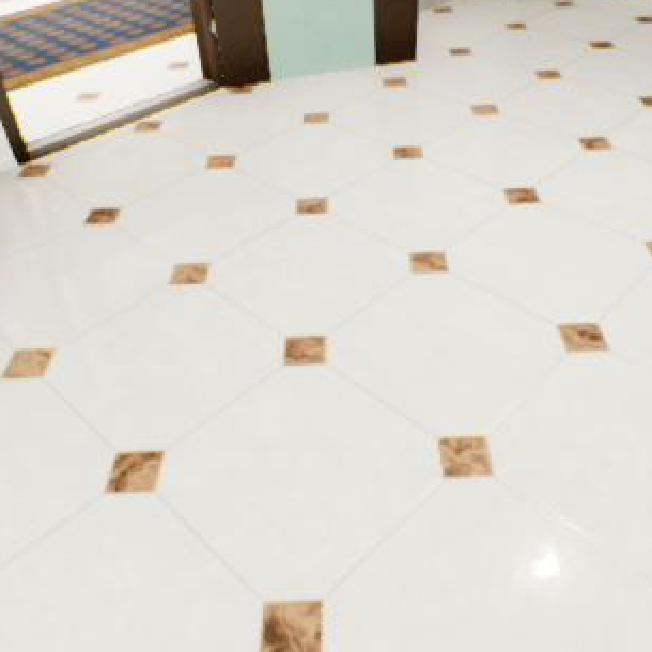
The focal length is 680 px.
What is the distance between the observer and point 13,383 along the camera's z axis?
2619 mm

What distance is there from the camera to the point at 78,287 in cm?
305

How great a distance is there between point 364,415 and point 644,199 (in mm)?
1942

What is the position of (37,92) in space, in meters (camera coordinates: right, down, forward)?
(-2.03, -1.66, 4.83)

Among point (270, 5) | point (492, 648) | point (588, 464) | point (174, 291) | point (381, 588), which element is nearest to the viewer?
point (492, 648)

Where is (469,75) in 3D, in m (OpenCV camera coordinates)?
(1.00, -1.75, 4.61)

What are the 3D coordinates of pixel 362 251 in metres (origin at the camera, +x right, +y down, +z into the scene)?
(0.17, -0.35, 3.11)

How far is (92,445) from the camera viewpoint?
2.36m

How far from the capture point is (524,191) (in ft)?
11.2

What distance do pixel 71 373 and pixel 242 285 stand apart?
0.77 meters

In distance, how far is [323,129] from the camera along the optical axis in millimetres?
4105

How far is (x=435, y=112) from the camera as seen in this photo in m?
4.20

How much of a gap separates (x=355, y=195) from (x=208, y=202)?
0.76m

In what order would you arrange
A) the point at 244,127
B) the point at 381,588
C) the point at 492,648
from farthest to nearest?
the point at 244,127, the point at 381,588, the point at 492,648

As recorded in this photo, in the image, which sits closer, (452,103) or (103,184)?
(103,184)

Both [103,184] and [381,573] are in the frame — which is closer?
[381,573]

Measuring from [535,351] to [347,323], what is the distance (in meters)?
0.73

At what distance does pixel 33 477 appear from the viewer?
7.49 ft

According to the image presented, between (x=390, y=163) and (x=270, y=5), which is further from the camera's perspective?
(x=270, y=5)

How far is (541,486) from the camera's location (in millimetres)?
2110

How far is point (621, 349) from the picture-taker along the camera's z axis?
252 centimetres

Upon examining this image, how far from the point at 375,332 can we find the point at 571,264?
37.8 inches

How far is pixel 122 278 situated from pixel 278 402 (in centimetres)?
108
